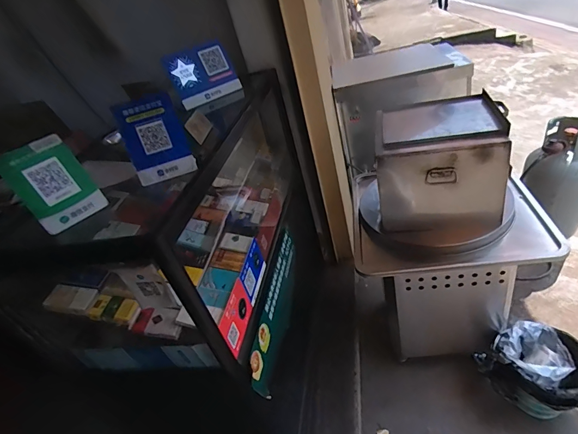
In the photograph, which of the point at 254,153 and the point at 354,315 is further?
the point at 354,315

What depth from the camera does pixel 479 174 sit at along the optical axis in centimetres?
98.0

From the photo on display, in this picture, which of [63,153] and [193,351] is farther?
[193,351]

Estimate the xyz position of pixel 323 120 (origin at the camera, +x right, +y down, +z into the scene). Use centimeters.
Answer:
(15.0, -41.6, 154.1)

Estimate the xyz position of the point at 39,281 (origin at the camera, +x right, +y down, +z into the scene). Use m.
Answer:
(-0.564, 0.147, 0.861)

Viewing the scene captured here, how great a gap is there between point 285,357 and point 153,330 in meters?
0.83

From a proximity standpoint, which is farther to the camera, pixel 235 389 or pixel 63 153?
pixel 235 389

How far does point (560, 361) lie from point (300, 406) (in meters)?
0.96

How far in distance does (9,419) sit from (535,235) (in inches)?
74.39

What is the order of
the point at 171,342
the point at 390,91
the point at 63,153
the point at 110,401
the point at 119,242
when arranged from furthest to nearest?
the point at 390,91, the point at 110,401, the point at 171,342, the point at 63,153, the point at 119,242

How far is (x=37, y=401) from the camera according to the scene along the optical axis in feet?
4.54

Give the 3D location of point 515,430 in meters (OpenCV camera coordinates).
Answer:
(0.833, 0.785, 1.269)

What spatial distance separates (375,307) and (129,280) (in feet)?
4.60

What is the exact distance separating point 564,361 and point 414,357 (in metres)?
0.54

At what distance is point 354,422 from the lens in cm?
124.4

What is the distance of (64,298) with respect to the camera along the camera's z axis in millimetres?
834

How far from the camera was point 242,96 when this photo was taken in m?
1.28

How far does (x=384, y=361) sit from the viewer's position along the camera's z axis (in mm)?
1558

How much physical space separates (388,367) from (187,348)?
103.3cm

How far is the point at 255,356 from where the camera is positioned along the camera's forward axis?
943mm

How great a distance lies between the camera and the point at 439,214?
1.08 metres

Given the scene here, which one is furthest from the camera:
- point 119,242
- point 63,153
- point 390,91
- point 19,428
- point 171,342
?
point 390,91

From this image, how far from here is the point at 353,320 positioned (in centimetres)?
178.1
